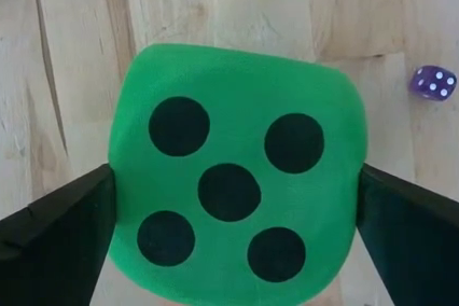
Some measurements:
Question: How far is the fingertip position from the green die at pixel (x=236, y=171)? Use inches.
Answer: 0.5

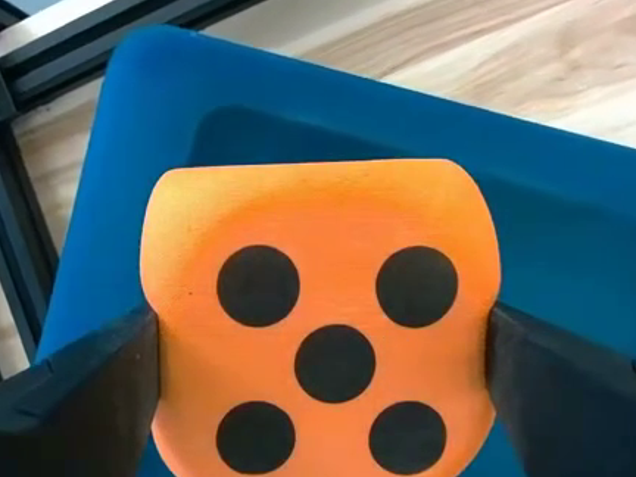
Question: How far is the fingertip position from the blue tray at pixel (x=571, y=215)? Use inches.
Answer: 5.7

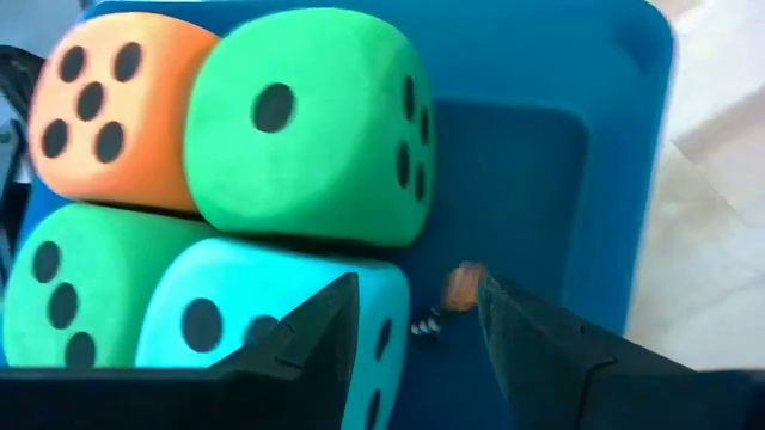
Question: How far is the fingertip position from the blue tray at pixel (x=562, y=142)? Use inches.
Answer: 4.3

